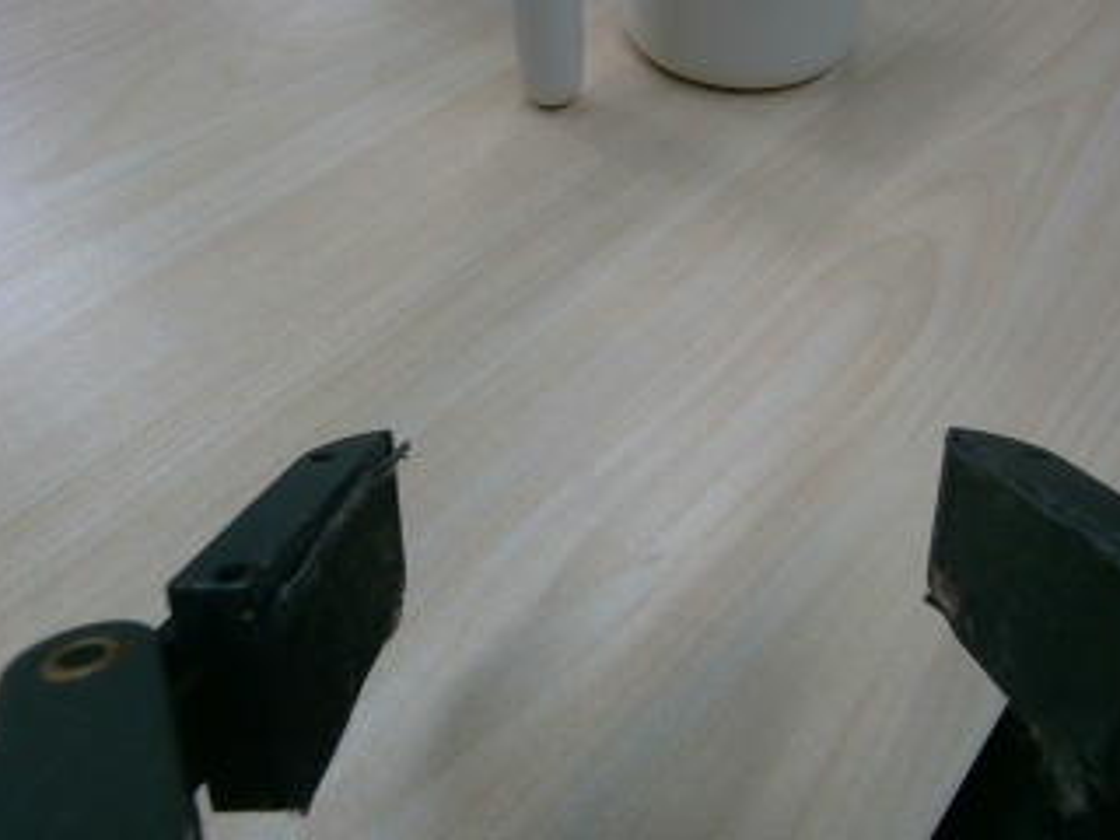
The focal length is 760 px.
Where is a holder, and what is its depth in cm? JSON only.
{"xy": [547, 54], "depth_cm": 19.6}
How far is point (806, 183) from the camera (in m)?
0.20
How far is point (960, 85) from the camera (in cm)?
22.5
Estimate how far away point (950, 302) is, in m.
0.17
